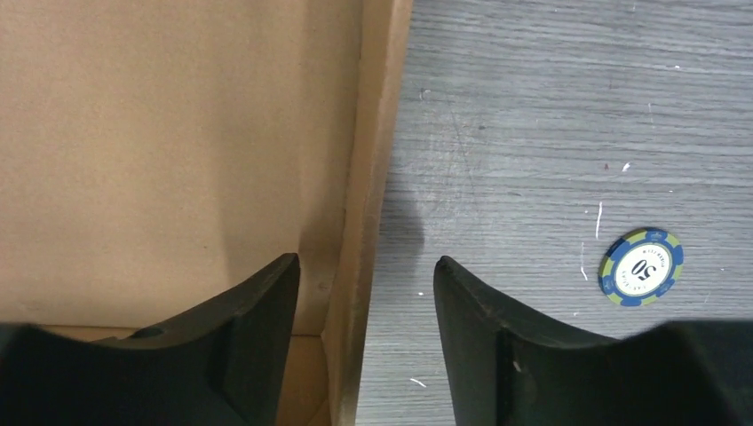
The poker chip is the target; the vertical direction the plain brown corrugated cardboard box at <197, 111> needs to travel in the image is down.
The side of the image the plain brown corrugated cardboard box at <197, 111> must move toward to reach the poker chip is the right.
